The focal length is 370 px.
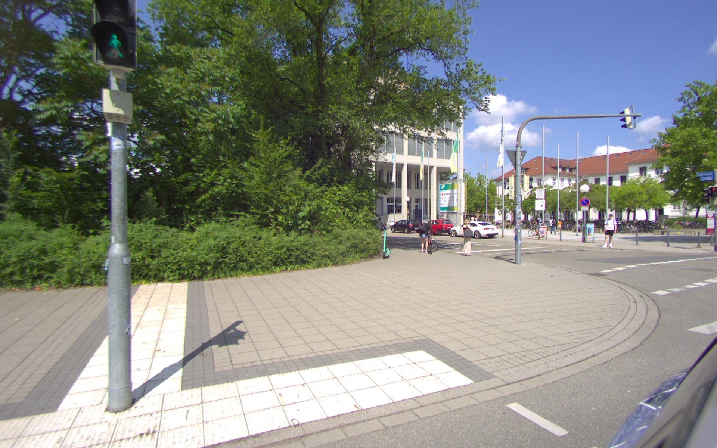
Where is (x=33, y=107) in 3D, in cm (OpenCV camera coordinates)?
(-646, -218, 749)

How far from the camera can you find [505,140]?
103 ft

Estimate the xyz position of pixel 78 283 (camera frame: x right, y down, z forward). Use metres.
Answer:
(-5.57, 1.25, 7.50)

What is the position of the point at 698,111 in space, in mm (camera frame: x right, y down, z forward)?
(24505, -7427, 26366)

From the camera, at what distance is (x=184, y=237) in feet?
27.7

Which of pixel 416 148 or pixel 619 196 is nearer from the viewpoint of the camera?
pixel 619 196

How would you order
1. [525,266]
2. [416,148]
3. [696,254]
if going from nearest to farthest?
[525,266]
[696,254]
[416,148]

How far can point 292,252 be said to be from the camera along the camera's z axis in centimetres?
955

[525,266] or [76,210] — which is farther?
[525,266]

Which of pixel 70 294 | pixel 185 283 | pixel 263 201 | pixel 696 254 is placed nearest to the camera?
pixel 70 294

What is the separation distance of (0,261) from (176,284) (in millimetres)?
3109

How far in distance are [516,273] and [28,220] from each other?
38.9ft

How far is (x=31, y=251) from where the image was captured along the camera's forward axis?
7165 millimetres

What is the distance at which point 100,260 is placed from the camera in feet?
24.9

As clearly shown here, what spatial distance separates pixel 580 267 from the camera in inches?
485

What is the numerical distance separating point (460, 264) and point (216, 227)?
7611 mm

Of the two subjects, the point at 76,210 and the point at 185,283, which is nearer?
the point at 185,283

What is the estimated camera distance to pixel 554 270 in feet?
38.0

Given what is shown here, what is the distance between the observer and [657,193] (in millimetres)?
39605

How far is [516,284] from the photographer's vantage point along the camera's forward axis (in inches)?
332

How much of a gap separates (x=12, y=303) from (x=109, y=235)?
6.66ft

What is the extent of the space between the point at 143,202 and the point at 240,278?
2.89 metres

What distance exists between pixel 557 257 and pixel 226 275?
1331 cm
